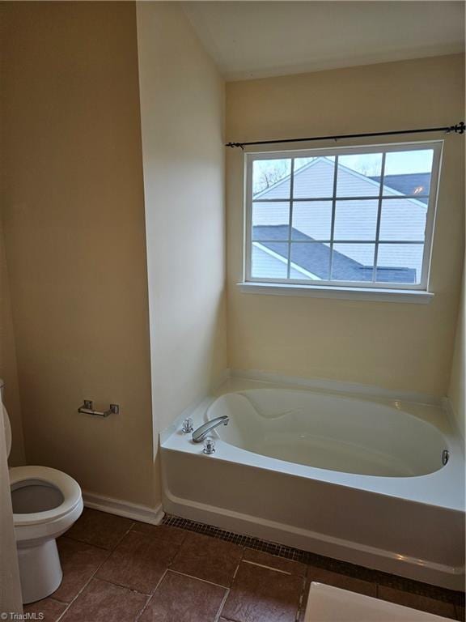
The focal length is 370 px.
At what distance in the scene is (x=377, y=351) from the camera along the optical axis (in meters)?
2.43

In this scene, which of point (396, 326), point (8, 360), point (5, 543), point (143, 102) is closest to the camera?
point (5, 543)

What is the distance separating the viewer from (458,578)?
153 cm

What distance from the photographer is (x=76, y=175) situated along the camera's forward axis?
1677 mm

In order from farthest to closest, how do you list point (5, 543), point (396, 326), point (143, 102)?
point (396, 326) > point (143, 102) > point (5, 543)

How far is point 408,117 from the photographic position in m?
2.14

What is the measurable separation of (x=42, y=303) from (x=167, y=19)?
146cm

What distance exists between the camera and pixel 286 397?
255 centimetres

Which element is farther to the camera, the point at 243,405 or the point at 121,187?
the point at 243,405

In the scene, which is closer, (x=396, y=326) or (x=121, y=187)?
(x=121, y=187)

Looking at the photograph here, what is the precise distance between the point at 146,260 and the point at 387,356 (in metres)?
1.68

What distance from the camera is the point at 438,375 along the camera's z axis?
2.34 meters

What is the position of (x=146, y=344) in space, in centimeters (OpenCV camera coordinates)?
(-40, 16, 173)

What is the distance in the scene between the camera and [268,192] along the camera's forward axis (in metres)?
2.57

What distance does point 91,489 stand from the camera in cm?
201

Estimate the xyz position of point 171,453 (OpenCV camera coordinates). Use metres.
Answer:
(-0.31, 0.72, 1.88)

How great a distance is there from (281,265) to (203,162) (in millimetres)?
880

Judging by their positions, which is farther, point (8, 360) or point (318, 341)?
point (318, 341)

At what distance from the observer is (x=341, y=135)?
2.28m

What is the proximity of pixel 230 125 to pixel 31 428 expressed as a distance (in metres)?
2.23

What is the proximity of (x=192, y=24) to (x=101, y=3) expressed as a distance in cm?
57

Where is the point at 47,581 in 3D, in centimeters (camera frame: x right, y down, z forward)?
(-76, 111, 151)

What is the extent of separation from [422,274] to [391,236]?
1.00 feet
